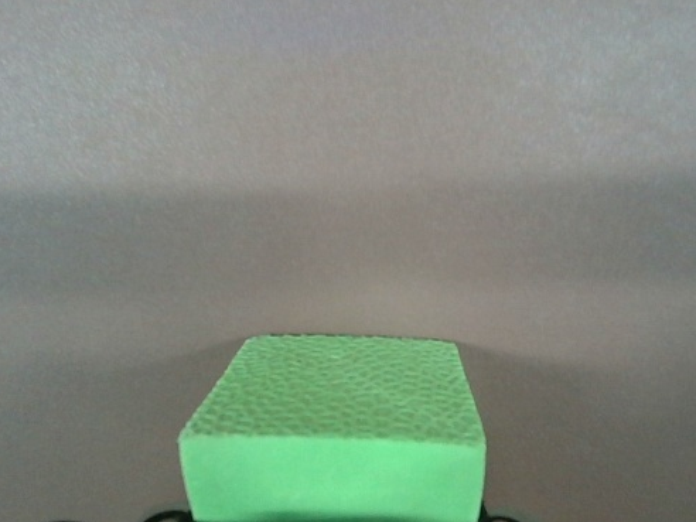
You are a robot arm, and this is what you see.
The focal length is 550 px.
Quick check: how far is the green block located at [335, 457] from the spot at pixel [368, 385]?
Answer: 2.5cm
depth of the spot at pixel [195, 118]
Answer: 15.2cm
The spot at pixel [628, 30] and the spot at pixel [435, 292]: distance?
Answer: 8.5cm
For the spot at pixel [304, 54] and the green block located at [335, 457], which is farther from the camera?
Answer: the spot at pixel [304, 54]
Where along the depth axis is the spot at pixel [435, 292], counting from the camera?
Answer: 15.6cm
